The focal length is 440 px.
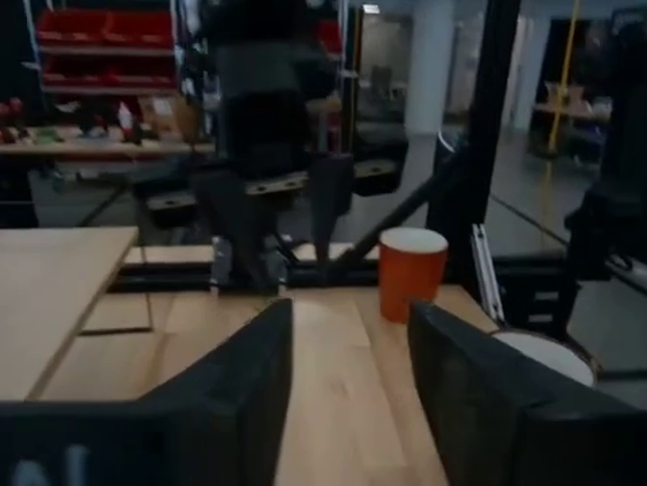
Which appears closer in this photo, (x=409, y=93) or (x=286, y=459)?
(x=286, y=459)

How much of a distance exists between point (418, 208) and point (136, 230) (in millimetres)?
409

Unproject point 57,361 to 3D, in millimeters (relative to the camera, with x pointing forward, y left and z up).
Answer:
(310, 193, -85)

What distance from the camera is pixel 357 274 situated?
28.97 inches

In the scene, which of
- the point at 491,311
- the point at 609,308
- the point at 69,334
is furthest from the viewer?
the point at 609,308

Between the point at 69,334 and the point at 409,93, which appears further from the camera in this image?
the point at 409,93

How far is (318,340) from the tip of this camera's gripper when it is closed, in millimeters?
489

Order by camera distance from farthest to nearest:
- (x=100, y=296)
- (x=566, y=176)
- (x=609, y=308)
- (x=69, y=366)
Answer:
1. (x=566, y=176)
2. (x=609, y=308)
3. (x=69, y=366)
4. (x=100, y=296)

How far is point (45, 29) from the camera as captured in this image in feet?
12.747

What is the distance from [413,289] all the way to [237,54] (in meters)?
0.427

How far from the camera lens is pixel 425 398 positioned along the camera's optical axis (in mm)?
94

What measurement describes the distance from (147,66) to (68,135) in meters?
1.416

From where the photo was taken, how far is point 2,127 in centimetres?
289.7

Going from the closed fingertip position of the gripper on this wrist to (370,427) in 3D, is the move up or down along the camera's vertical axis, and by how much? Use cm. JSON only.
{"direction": "down", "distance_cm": 16.9}

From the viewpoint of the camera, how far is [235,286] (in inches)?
27.46

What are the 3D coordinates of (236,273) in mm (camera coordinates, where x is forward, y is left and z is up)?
(706, 141, -49)

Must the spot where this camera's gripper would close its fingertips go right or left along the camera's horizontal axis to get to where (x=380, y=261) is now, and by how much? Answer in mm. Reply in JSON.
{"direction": "right", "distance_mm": 72}

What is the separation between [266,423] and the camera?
2.90 inches

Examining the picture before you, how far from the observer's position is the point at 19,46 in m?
3.789

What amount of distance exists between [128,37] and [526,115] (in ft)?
13.682

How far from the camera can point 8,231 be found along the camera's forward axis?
526 millimetres

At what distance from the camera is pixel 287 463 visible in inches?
15.79

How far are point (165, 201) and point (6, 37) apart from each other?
4.702 m

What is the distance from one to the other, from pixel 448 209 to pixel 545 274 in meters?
0.213

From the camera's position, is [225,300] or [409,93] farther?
[409,93]

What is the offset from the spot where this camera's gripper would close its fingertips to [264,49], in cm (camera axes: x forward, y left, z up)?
(14.5, 4.3, 13.3)

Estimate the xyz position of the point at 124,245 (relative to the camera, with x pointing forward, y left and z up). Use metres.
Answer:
(0.503, 0.231, -0.002)
